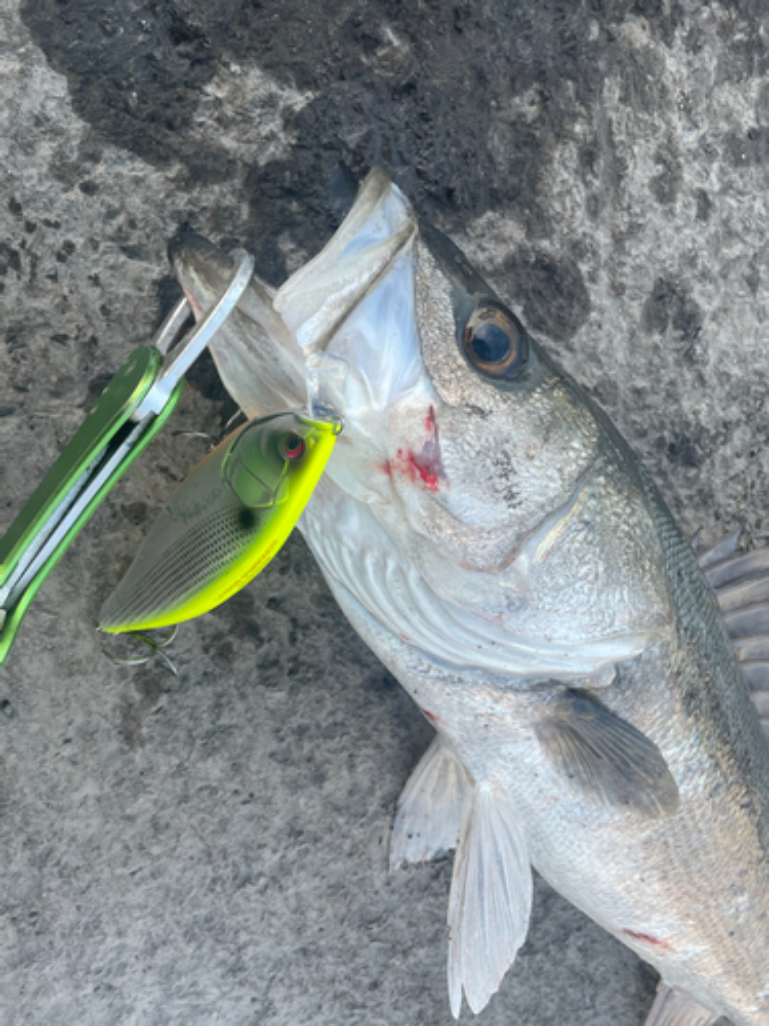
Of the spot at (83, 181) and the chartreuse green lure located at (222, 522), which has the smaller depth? The chartreuse green lure located at (222, 522).
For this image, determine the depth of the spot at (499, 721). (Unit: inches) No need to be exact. 16 in.
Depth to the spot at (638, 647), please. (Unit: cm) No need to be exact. 38 cm.
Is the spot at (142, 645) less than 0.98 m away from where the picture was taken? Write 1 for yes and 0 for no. 1
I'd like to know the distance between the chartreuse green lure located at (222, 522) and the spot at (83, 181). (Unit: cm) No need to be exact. 15 cm.
